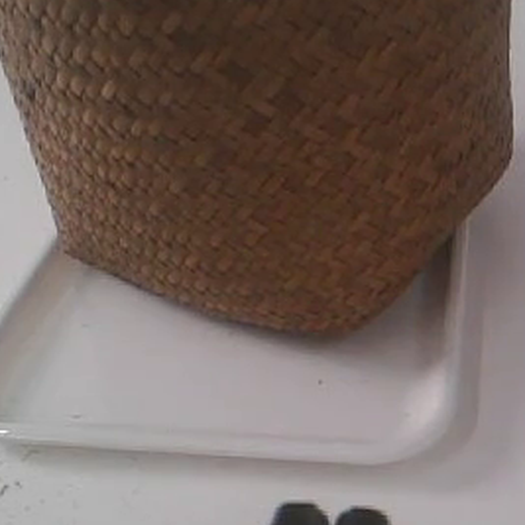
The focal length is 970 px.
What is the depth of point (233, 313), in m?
0.389
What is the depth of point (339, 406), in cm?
36.8
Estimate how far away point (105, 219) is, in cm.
38.5
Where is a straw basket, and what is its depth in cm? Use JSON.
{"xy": [258, 79], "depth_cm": 31.5}
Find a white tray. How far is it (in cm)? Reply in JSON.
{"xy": [91, 362], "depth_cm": 39.9}
